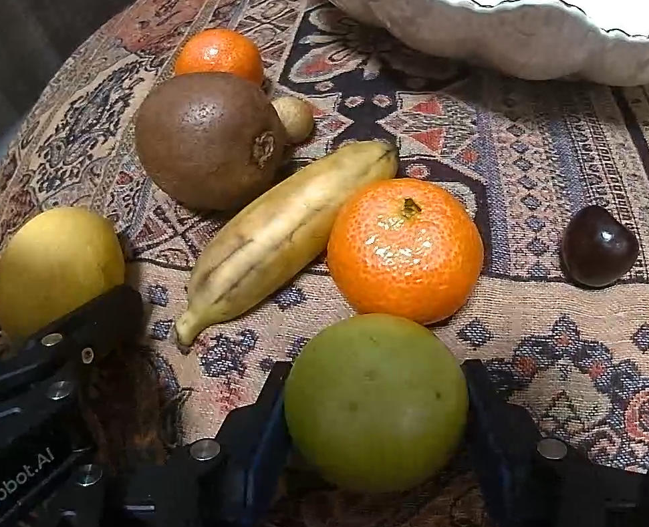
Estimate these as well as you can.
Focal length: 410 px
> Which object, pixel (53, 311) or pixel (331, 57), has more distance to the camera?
Pixel (331, 57)
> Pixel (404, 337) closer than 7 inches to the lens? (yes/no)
Yes
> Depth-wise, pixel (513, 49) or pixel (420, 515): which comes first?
Pixel (420, 515)
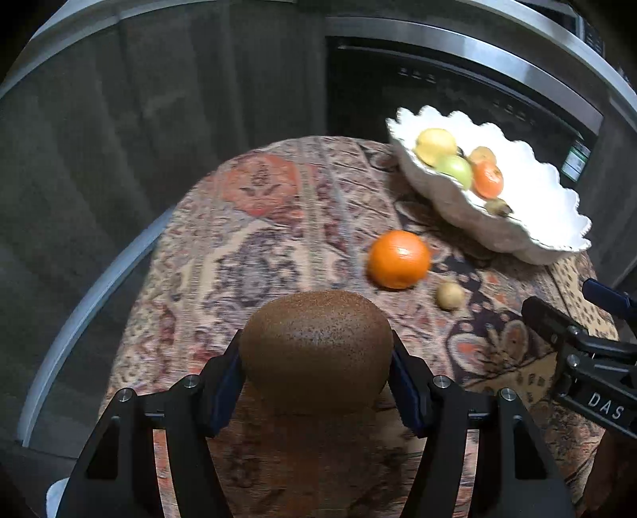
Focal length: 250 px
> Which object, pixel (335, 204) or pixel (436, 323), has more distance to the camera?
Pixel (335, 204)
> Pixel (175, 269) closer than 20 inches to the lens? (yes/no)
Yes
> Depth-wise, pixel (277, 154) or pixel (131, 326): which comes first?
Pixel (131, 326)
